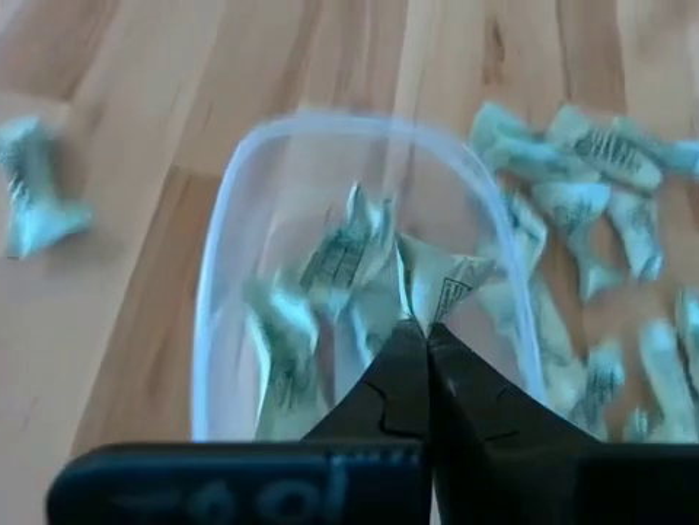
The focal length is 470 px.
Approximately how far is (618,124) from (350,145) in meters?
0.149

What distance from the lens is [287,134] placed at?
0.690 ft

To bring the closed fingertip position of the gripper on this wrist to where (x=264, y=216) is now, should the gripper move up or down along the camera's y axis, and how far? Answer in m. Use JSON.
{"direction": "up", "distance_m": 0.039}

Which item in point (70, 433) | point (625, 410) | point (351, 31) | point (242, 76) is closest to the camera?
point (70, 433)

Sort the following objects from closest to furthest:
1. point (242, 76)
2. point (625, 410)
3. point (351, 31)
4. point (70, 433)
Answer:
point (70, 433) → point (625, 410) → point (242, 76) → point (351, 31)

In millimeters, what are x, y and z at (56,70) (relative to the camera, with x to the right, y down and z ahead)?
(-122, -80, 205)

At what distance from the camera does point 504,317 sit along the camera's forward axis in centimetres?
19.0

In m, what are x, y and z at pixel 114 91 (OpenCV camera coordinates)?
(-0.099, -0.072, 0.206)

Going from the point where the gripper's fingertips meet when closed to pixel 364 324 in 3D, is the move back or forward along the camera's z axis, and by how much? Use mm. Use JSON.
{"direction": "forward", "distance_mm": 62}

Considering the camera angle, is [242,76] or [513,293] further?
[242,76]

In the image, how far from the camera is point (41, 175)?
7.11 inches

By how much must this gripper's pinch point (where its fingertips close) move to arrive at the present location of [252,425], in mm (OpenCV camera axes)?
(-51, 36, 57)

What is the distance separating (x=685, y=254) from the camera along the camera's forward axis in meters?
0.223

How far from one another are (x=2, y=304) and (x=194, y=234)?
6.7 cm

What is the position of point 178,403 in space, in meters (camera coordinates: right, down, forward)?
(-0.058, 0.048, 0.165)

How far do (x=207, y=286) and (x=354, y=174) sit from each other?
8.0cm

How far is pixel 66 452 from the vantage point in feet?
0.507

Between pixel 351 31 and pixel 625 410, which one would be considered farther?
pixel 351 31

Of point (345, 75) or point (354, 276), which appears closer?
point (354, 276)

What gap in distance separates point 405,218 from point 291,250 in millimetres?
52

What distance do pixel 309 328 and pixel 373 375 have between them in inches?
3.61

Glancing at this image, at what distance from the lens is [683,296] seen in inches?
8.19

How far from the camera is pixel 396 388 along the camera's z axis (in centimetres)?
7.3

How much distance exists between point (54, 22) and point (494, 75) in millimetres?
208

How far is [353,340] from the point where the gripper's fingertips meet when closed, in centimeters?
6.6

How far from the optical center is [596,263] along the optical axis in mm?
205

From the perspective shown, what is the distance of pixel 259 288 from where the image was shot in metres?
0.175
